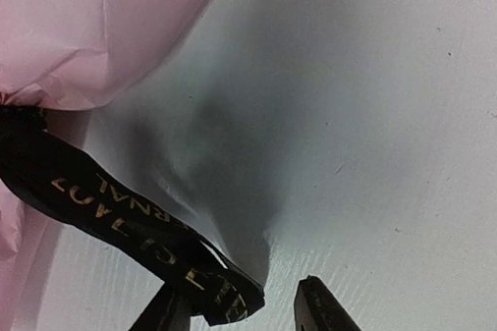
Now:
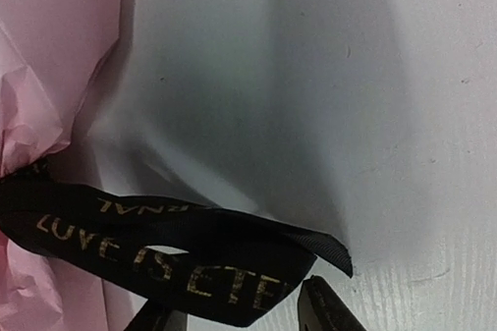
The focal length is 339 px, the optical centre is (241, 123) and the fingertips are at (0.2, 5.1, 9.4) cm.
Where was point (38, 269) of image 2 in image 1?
[11, 209]
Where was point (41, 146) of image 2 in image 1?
[64, 104]
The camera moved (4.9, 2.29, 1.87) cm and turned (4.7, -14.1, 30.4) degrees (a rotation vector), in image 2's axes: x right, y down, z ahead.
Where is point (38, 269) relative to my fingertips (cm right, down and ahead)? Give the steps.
Match in image 1: (11, 209)
Lens distortion: too large to triangulate
Depth by eye: about 11.3 cm
Right of the camera: about -8.3 cm
Down from the camera: about 6.0 cm
Offset = (right, down, depth) - fingertips = (-8.3, 6.0, 11.3) - (0.2, 5.1, 9.4) = (-8.5, 0.9, 1.9) cm
Would closing now pinch that exact spot? no
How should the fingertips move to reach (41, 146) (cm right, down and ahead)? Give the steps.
Match in image 1: (64, 104)
Lens distortion: too large to triangulate
Depth by eye: about 12.3 cm
Right of the camera: about -8.2 cm
Down from the camera: about 1.0 cm
Offset = (right, down, depth) - fingertips = (-8.2, 1.0, 12.3) - (0.2, 5.1, 9.4) = (-8.4, -4.1, 2.9) cm
Would closing now pinch that exact spot? no
